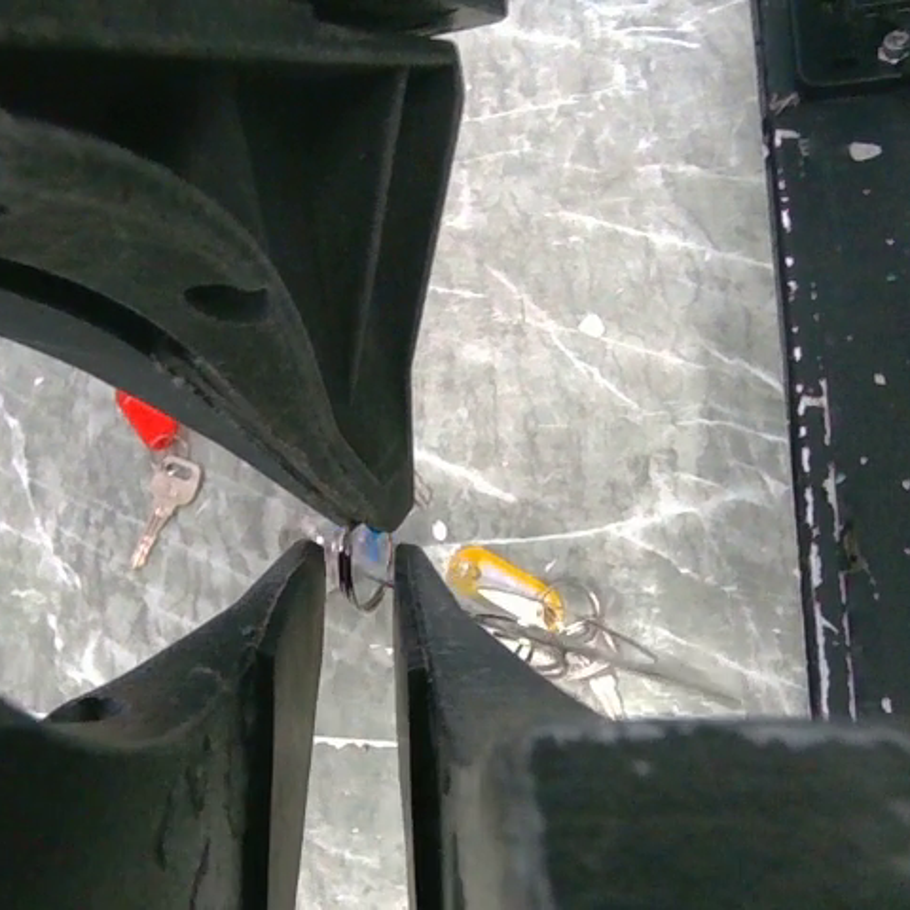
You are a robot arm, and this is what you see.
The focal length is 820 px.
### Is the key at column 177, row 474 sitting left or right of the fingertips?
left

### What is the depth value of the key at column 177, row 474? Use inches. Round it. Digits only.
15

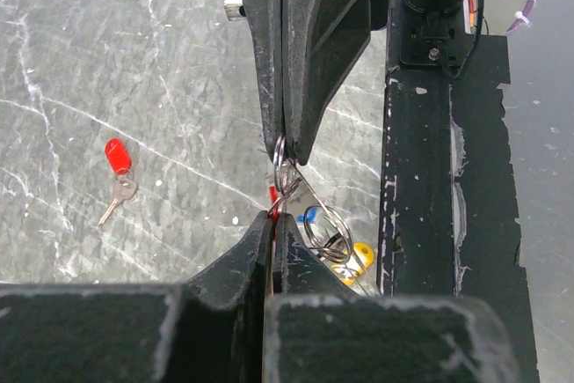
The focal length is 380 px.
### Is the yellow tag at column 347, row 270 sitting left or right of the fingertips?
right

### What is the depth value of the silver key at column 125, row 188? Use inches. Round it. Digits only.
15

